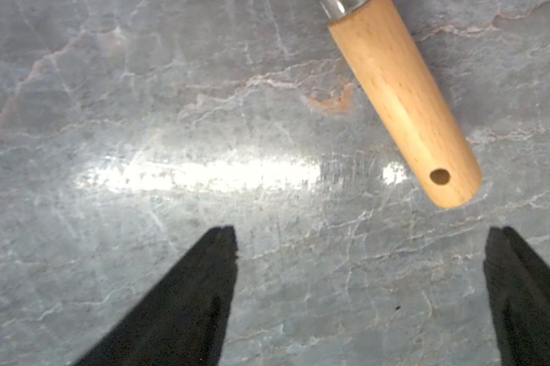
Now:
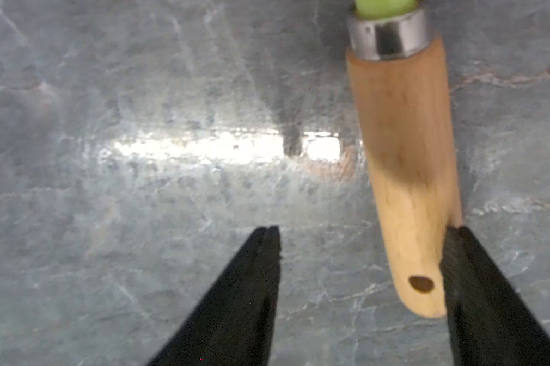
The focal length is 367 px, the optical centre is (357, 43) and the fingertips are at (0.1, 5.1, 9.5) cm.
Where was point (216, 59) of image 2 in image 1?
[251, 10]
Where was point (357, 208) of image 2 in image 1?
[353, 139]
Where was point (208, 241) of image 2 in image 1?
[232, 169]
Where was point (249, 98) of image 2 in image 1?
[274, 42]
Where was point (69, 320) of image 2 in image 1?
[104, 250]
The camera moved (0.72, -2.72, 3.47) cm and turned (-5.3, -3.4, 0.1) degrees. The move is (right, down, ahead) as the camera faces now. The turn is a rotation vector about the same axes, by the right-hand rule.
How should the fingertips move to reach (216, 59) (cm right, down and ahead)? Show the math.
In image 1: (251, 10)
Lens distortion: small
With the camera's turn undone = (251, 10) rotated by (5.3, 3.4, -0.1) degrees = (273, -24)
Disparity in y = -24 - 59 = -83 px
Pixels from centre = -24 - 43 = -67 px
Depth = (focal length · move down - pixels from centre · move ahead) / disparity = (367 · (-2.72) - (-67) · 3.47) / (-83) = (-998.24 - (-232.49)) / (-83) = -765.75 / (-83) = 9.2 cm
Right of the camera = (x - centre x) · depth / focal length = (216 - 357) · 9.2 / 367 = -3.5 cm
Down from the camera = (y - centre y) · depth / focal length = (59 - 43) · 9.2 / 367 = 0.4 cm
From the fingertips = (right, down, depth) - fingertips = (-3.5, 0.4, 9.2) - (0.1, 5.1, 9.5) = (-3.6, -4.7, -0.3) cm
Between the fingers? no
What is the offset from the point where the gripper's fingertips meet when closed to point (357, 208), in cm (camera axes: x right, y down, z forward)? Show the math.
In image 1: (353, 139)
Lens distortion: small
With the camera's turn undone = (353, 139) rotated by (5.3, 3.4, -0.1) degrees = (375, 104)
Disparity in y = 104 - 208 = -104 px
Pixels from centre = 104 - 43 = 61 px
Depth = (focal length · move down - pixels from centre · move ahead) / disparity = (367 · (-2.72) - 61 · 3.47) / (-104) = (-998.24 - 211.67) / (-104) = -1209.91 / (-104) = 11.6 cm
Right of the camera ≈ 0.0 cm
Down from the camera ≈ 4.9 cm
From the fingertips = (right, down, depth) - fingertips = (0.0, 4.9, 11.6) - (0.1, 5.1, 9.5) = (-0.1, -0.2, 2.1) cm
Between the fingers? no
